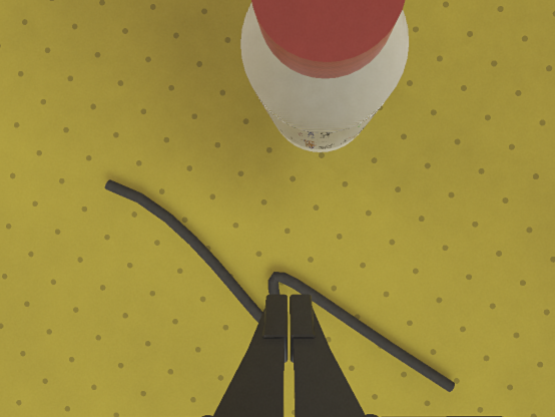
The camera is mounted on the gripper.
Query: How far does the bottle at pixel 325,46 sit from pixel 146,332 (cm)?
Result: It comes to 17.0 centimeters.
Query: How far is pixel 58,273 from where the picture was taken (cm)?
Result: About 21.6 centimeters.
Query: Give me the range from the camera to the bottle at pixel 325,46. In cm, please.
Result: 8.6 centimeters from the camera.
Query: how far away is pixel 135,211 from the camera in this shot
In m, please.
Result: Its depth is about 0.212 meters.
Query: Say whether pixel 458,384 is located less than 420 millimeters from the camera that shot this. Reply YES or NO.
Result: YES.
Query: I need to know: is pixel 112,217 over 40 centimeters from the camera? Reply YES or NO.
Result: NO.
